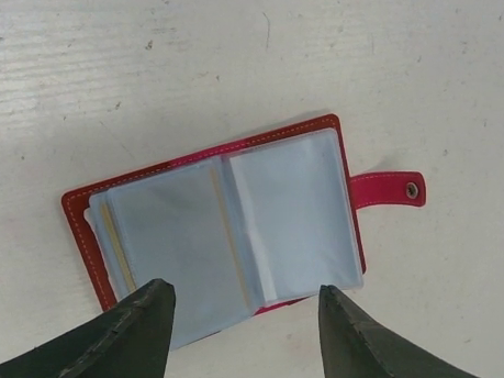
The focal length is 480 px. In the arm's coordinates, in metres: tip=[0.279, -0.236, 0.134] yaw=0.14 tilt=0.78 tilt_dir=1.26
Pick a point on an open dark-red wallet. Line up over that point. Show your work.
Open dark-red wallet: at (220, 233)
Spot straight below the gripper: (167, 230)
Offset right in the image ~ 0.030 m
Offset up in the image ~ -0.003 m
Image right, in the arm's axes = (cos(yaw), sin(yaw)) = (cos(0.14), sin(0.14)) = (0.990, 0.140)
Image up, in the arm's axes = (-sin(yaw), cos(yaw)) = (-0.140, 0.990)
Move = offset right * image right + offset up * image up = 0.030 * (0.990, 0.140) + (-0.003) * (-0.140, 0.990) = (0.030, 0.001) m
Goal = tip + move = (0.279, -0.236) + (0.030, 0.001) = (0.309, -0.235) m
Length of the move = sqrt(0.030**2 + 0.001**2) = 0.030 m
Lined up before the move (within 0.02 m)? 0.030 >= 0.02, so no
